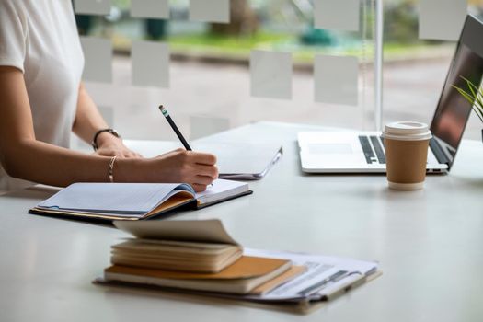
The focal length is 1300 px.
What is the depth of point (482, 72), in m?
2.26
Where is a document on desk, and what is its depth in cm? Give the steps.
Position in the image: (224, 155)
Endpoints: (125, 142), (276, 162)
Apparent span = √((276 - 125)² + (162 - 142)²) = 152 px
Actual span ≈ 27.3 cm
Distance = focal length × actual span / apparent span = 1300 × 27.3 / 152 = 233.5 cm
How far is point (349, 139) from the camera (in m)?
2.50
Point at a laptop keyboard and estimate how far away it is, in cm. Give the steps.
Position in the image: (373, 149)
Endpoints: (363, 135), (383, 164)
Apparent span = √((383 - 363)² + (164 - 135)²) = 35 px
Actual span ≈ 6.3 cm
Distance = focal length × actual span / apparent span = 1300 × 6.3 / 35 = 234.0 cm
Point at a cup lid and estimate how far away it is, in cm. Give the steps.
Position in the image: (407, 131)
Endpoints: (384, 131), (431, 132)
Apparent span = √((431 - 384)² + (132 - 131)²) = 47 px
Actual span ≈ 7.7 cm
Distance = focal length × actual span / apparent span = 1300 × 7.7 / 47 = 213.0 cm
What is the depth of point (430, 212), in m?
2.02
